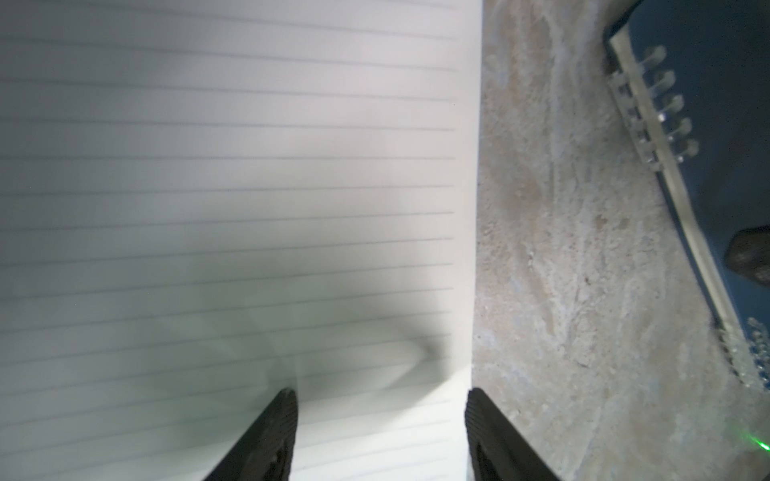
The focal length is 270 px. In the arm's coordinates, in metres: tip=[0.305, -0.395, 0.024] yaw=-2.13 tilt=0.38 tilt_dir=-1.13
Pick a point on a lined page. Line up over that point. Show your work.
Lined page: pixel (239, 147)
Spot straight below the gripper: (373, 372)
Gap right in the image ≈ -0.043 m
Gap up in the image ≈ 0.079 m
Image right, in the arm's axes = (cos(yaw), sin(yaw)) = (cos(-2.13), sin(-2.13)) = (-0.531, -0.848)
Image up, in the arm's axes = (-sin(yaw), cos(yaw)) = (0.848, -0.531)
Move = gap right · image right + gap up · image up = -0.043 · (-0.531, -0.848) + 0.079 · (0.848, -0.531) = (0.090, -0.005) m
Target = tip + move = (0.305, -0.395) + (0.090, -0.005) = (0.395, -0.400) m
Distance to move = √(0.090² + (-0.005)²) = 0.090 m
Already lined up (within 0.02 m)? 0.090 ≥ 0.02, so no
